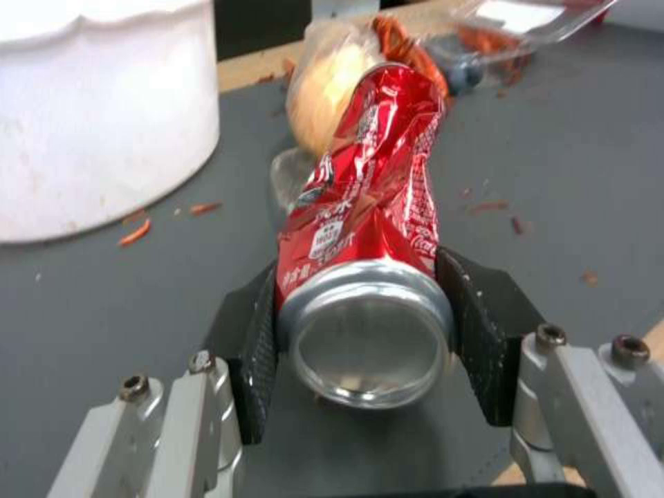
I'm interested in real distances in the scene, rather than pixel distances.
- direct distance the spot at (137, 127)–the spot at (625, 32): 63.0 cm
- camera-to-spot at (487, 310) distance: 8.6 cm
- the spot at (137, 127) depth estimate: 20.2 cm
- range to the spot at (625, 32): 47.7 cm
- the spot at (98, 303) ↔ the spot at (407, 166) distance: 16.3 cm
- the spot at (98, 303)/the spot at (430, 358) closer to camera: the spot at (430, 358)
